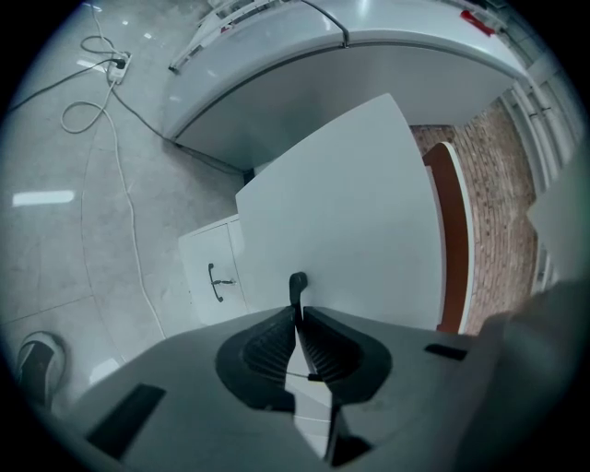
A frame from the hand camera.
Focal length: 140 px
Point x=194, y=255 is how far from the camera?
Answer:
38.0cm
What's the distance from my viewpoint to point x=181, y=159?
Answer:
43.1cm
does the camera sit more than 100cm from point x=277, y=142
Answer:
no
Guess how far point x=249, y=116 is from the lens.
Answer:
40.2cm
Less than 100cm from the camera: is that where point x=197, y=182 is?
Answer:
yes
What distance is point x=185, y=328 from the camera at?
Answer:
35.6cm
